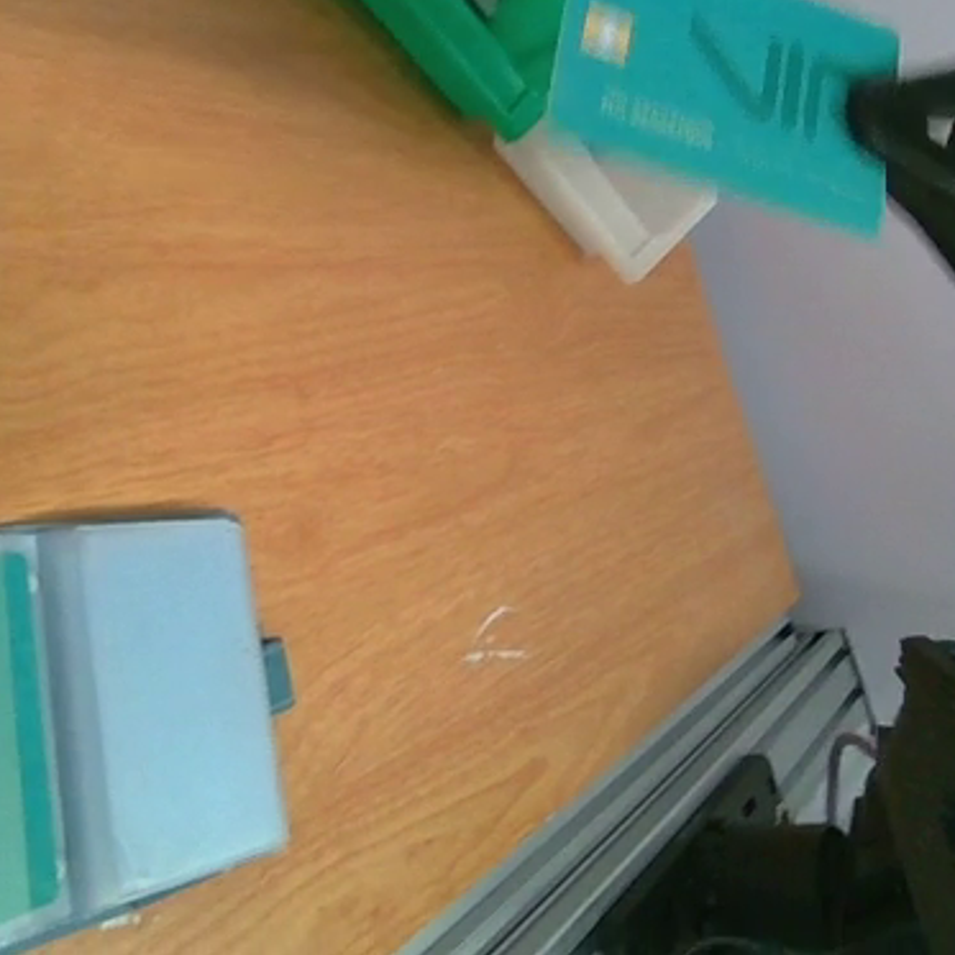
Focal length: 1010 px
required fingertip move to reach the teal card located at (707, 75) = 0.063 m right, 0.028 m up, 0.152 m forward.
